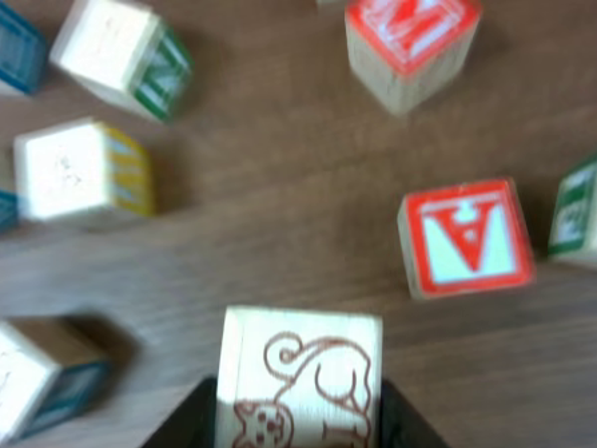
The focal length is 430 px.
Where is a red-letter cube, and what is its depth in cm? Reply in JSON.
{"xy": [464, 233], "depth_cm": 12.1}
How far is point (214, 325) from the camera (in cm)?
16.0
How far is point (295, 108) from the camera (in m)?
0.168
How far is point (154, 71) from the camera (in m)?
0.157
